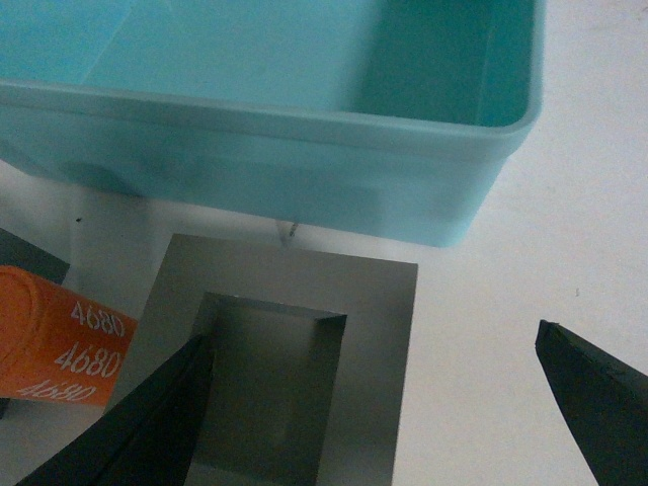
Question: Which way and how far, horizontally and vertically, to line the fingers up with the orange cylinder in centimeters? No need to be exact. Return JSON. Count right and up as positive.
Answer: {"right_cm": -11, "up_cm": -4}

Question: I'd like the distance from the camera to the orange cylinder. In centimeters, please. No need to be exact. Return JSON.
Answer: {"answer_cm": 16}

